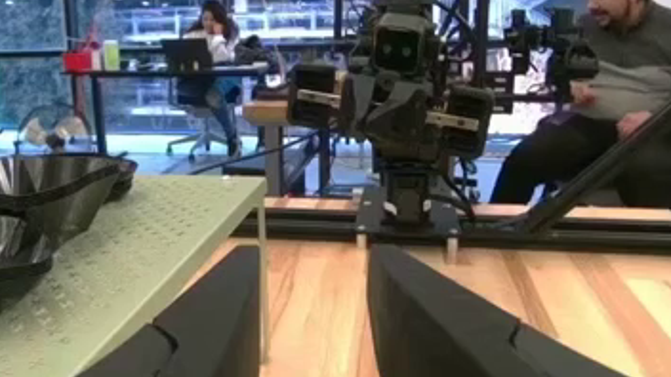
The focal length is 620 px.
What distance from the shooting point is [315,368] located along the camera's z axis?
0.500 m

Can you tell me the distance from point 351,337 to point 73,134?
3943 mm

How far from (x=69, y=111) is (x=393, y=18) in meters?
3.937

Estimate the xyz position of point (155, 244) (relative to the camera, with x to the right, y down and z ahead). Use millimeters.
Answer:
(-100, 31, 332)

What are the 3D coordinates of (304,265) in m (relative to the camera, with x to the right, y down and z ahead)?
(-0.038, 0.087, 0.705)

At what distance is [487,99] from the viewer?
560mm

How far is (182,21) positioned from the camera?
394.6 cm

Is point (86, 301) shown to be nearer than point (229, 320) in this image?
No

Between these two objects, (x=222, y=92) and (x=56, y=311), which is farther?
(x=222, y=92)

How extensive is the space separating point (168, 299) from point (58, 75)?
4216 millimetres

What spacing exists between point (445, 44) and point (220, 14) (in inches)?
131.82

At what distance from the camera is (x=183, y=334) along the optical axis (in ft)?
0.230

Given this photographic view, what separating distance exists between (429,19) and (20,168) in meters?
0.414

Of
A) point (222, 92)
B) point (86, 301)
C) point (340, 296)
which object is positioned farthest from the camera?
point (222, 92)

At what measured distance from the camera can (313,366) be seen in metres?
0.503

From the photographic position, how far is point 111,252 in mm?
318

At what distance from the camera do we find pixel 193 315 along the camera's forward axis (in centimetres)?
7.6

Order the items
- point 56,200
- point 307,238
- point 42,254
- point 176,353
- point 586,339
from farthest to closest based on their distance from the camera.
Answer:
point 307,238 > point 586,339 > point 56,200 > point 42,254 > point 176,353

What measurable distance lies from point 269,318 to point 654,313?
0.354 meters

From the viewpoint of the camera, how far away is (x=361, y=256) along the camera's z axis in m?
0.740

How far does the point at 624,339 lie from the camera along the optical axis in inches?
21.89

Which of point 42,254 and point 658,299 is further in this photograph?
point 658,299

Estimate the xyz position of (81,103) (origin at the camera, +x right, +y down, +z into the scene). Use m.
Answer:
(-1.721, -0.571, 3.986)
